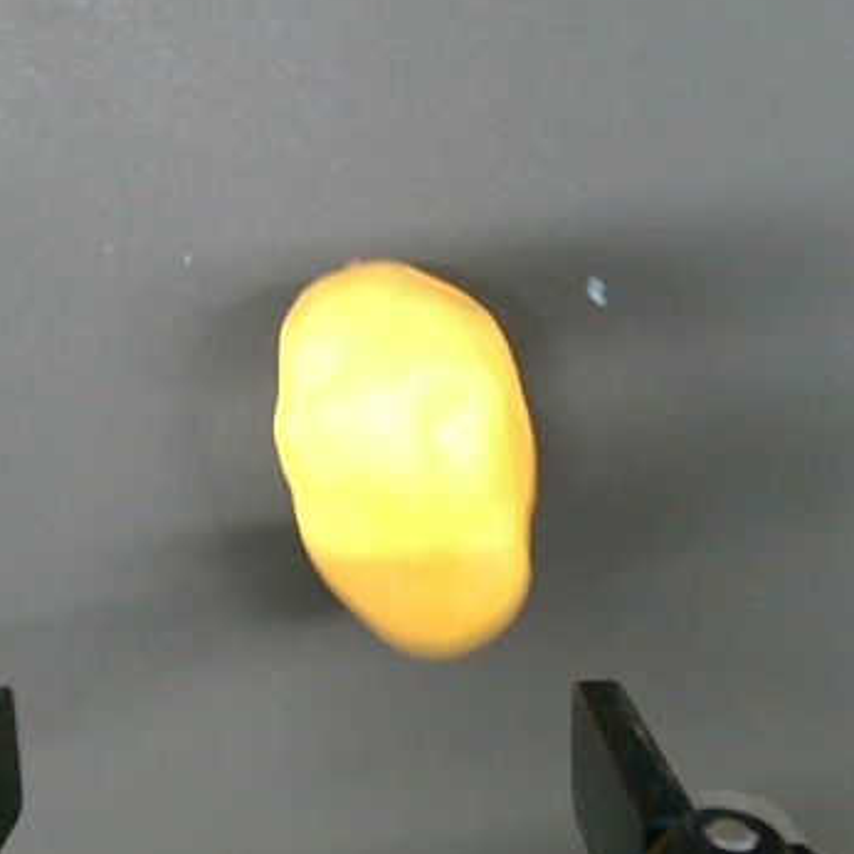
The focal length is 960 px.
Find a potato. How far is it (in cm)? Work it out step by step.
Position in the image: (408, 455)
Endpoints: (406, 265), (406, 652)
Span in the image = 652 - 265 = 387 px
Actual span ~ 8.9 cm
Depth = focal length * actual span / span in the image = 960 * 8.9 / 387 = 22.1 cm
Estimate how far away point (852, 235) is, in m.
0.248
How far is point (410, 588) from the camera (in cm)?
21.1
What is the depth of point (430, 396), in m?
0.201
